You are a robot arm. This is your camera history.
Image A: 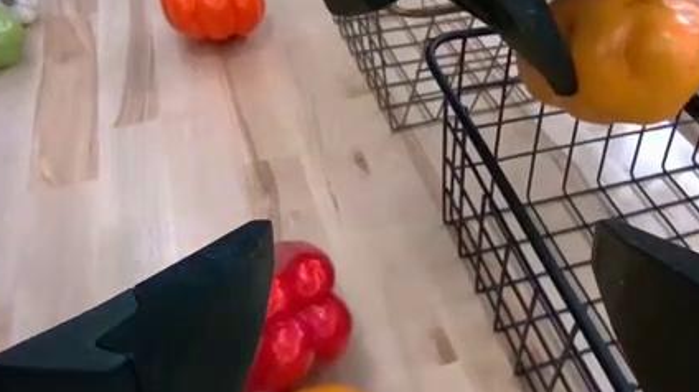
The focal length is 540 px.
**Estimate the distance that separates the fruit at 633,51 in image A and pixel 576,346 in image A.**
17.0 cm

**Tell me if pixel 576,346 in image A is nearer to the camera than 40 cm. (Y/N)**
Y

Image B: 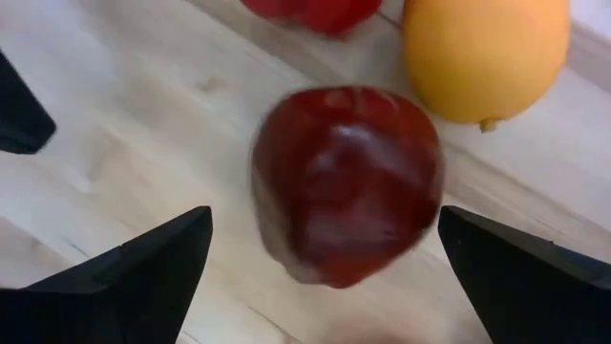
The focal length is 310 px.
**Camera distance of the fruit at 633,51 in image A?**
19.1 cm

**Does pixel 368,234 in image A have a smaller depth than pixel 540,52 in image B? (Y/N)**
N

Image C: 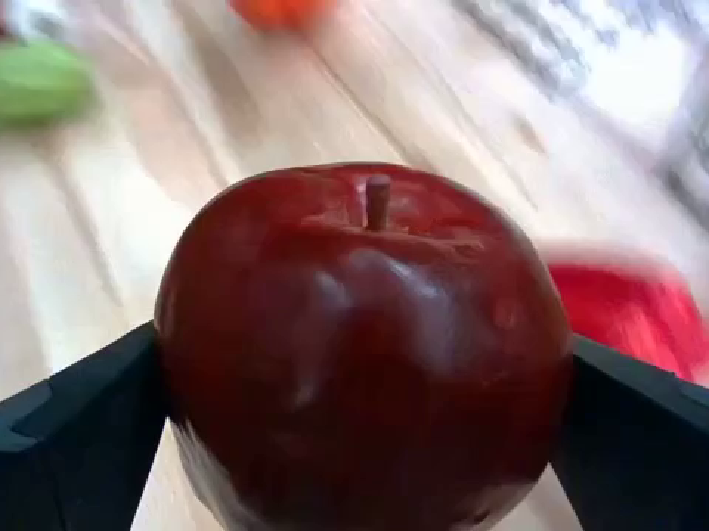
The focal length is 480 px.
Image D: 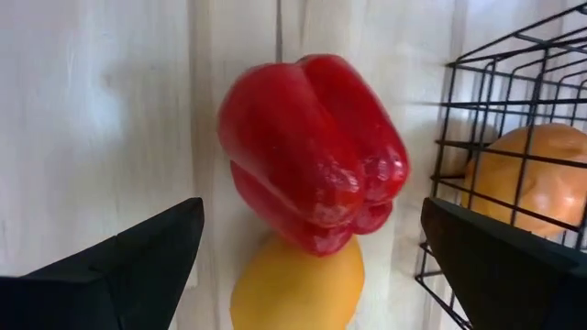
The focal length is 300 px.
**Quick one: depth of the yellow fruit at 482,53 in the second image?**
10.3 cm

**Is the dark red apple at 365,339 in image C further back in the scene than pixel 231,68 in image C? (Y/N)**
N

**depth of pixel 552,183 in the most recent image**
16.4 cm

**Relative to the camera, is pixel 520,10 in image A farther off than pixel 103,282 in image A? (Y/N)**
N

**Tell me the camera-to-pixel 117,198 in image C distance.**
29.0 cm

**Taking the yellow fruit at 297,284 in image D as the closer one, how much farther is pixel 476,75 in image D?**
7.9 cm

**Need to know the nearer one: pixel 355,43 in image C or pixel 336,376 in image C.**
pixel 336,376 in image C

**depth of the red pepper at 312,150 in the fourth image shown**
9.3 cm

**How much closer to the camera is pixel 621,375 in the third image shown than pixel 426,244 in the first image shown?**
25.5 cm

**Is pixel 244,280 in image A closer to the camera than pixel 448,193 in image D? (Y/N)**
Y

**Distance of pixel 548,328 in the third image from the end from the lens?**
6.7 cm

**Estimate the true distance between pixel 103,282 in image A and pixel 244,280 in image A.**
26.3 cm

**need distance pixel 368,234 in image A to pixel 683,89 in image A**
19.9 cm

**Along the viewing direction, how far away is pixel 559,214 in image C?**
27.5 cm

